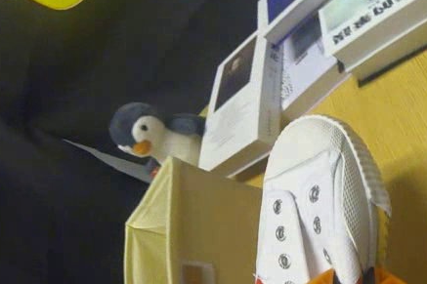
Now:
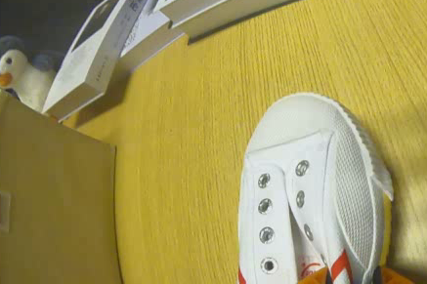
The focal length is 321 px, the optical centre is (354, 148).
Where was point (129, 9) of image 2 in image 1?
[271, 60]
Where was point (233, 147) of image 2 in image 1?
out of view
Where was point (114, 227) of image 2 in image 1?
hidden
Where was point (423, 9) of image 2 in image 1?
out of view
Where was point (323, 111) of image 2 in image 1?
out of view
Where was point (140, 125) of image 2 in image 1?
hidden
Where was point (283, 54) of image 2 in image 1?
out of view
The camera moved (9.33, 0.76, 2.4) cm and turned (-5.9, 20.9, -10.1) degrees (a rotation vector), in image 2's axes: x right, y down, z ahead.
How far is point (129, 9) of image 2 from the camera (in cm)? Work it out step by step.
Match in image 1: (271, 60)
Lens distortion: too large to triangulate
Estimated depth ≈ 36.7 cm
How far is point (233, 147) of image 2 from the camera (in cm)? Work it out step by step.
Match in image 1: out of view, so can't triangulate
Estimated depth ≈ 25.3 cm
